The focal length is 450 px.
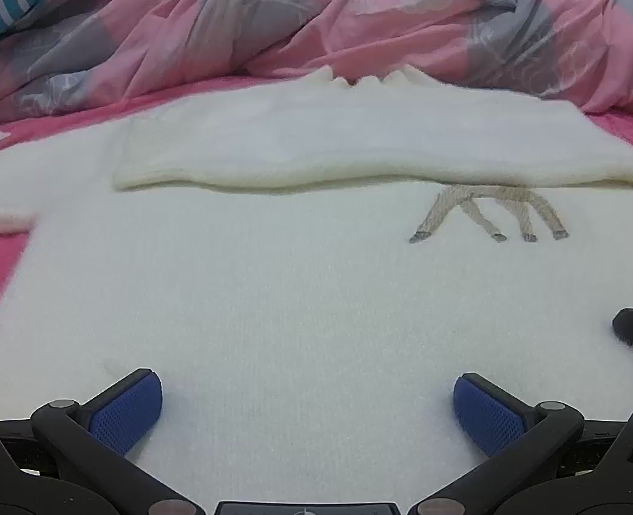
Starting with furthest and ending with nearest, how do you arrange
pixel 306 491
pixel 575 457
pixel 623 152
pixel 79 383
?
pixel 623 152, pixel 79 383, pixel 306 491, pixel 575 457

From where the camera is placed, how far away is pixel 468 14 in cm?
43.9

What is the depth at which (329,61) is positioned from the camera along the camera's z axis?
1.567ft

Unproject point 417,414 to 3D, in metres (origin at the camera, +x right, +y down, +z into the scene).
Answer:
(0.031, 0.047, 0.130)

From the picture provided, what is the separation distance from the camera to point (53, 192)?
0.842ft

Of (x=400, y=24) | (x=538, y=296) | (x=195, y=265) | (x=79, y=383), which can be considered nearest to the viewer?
(x=79, y=383)

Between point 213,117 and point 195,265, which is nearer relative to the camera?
point 195,265

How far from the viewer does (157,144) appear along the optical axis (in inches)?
11.28

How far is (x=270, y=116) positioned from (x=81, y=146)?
0.505 feet

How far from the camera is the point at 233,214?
233 mm

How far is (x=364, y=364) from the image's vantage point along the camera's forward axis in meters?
0.148

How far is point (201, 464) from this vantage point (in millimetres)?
115

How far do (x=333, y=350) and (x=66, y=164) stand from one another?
25.5 cm

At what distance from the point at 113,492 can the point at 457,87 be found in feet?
1.494

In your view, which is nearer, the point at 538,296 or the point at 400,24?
the point at 538,296

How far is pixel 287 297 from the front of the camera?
17.7 centimetres

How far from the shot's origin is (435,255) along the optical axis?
0.658 feet

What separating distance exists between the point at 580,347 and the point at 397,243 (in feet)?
0.312

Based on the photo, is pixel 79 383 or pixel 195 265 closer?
pixel 79 383

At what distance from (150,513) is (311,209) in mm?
191

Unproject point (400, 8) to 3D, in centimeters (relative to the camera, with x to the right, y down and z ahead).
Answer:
(9.4, -27.7, 44.5)

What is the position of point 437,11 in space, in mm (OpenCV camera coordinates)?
(135, -273, 438)

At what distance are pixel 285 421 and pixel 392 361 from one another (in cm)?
4.2
